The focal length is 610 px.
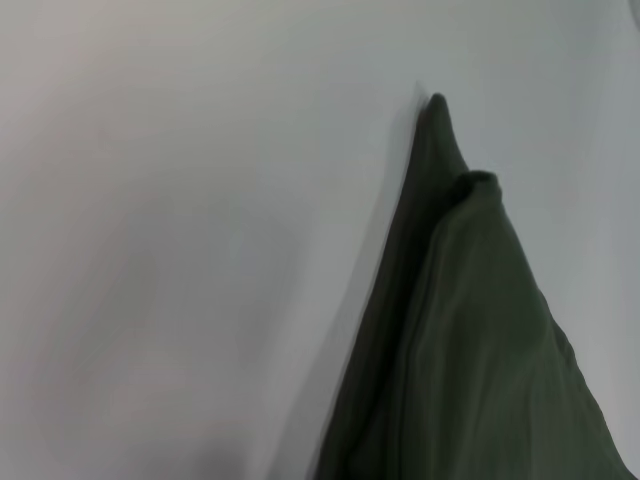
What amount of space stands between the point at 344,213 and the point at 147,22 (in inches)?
4.17

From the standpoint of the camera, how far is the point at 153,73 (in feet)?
0.56

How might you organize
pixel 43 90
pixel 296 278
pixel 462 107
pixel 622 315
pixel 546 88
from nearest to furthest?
pixel 43 90
pixel 296 278
pixel 462 107
pixel 546 88
pixel 622 315

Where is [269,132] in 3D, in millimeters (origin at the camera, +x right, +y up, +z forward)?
(-15, 39, 211)

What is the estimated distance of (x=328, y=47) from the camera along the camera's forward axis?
9.69 inches

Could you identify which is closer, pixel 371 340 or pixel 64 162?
pixel 64 162

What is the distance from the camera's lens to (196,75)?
186 millimetres

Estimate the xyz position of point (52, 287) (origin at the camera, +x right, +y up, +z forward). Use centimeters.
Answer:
(-6.0, -1.0, 14.2)

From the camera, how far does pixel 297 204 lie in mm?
220

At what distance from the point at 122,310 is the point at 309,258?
82 millimetres

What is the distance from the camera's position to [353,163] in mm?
253

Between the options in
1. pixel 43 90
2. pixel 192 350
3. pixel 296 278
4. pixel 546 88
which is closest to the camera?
pixel 43 90

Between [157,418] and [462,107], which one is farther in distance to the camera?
[462,107]

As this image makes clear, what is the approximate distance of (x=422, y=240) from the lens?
279mm

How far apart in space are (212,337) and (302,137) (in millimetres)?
85

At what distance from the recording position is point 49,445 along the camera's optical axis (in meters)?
0.14

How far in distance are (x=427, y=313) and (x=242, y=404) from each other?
0.10 m

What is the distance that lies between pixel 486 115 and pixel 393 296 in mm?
173

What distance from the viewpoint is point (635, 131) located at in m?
0.83

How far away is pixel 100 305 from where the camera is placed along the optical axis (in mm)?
152

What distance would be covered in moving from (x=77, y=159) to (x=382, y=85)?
6.47 inches

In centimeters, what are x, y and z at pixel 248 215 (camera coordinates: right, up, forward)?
(-2.1, 0.9, 19.8)

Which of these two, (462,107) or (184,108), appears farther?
(462,107)
